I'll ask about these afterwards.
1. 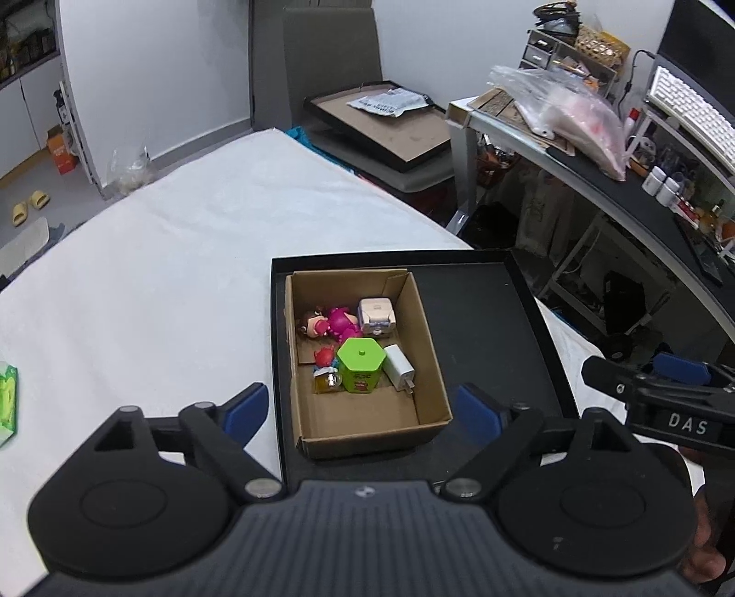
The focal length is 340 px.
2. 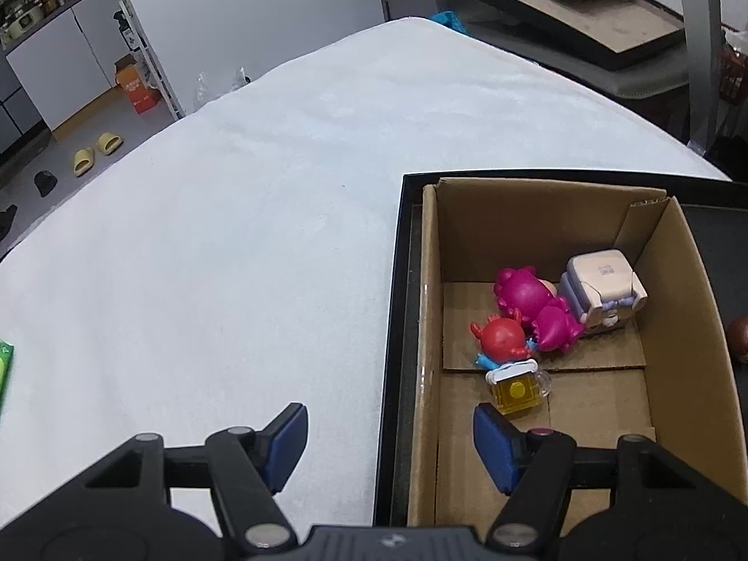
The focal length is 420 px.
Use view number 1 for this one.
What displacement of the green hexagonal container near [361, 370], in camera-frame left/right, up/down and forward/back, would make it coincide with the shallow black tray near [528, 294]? Right 10.9 inches, then up 3.6 inches, then forward 5.6 inches
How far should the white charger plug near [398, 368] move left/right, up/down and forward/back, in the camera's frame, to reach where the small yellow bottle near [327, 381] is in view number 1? Left 3.3 inches, then down 0.6 inches, then back 0.1 inches
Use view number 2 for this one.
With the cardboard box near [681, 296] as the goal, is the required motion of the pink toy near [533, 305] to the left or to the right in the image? Right
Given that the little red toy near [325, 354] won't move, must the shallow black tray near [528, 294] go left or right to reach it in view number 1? Left
